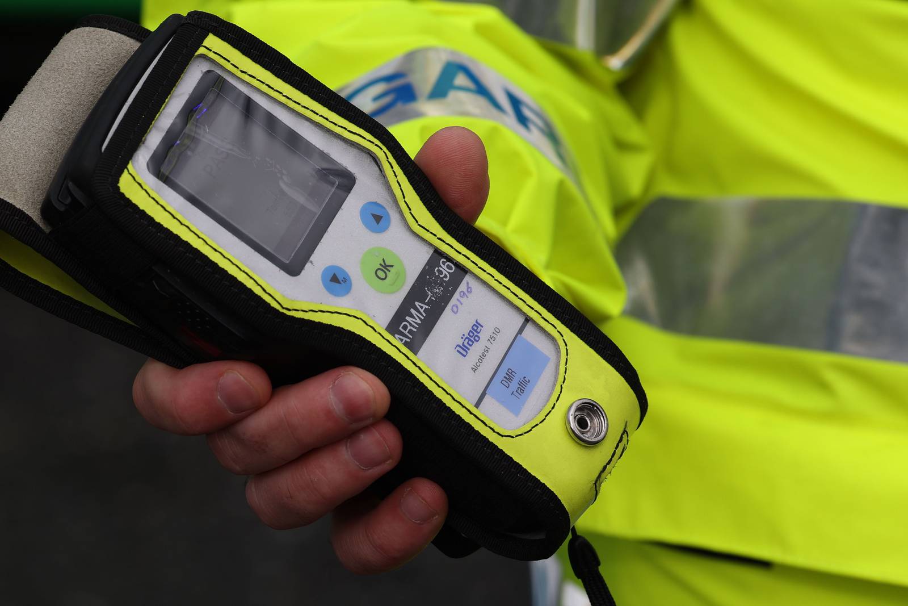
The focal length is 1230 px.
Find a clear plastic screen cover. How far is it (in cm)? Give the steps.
Pixel: (338, 238)
Edge pixels: (163, 107), (549, 398)
Apparent size = √((549 - 163)² + (398 - 107)²) = 483 px
Physical size ≈ 15.3 cm
Depth = focal length · physical size / apparent size = 1230 · 15.3 / 483 = 39.0 cm
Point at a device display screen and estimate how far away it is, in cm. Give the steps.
Pixel: (252, 172)
Edge pixels: (179, 115), (324, 233)
Apparent size = √((324 - 179)² + (233 - 115)²) = 187 px
Physical size ≈ 5.9 cm
Depth = focal length · physical size / apparent size = 1230 · 5.9 / 187 = 38.8 cm
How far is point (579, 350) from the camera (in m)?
0.39
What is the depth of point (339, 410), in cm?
37.3
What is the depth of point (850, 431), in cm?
43.4
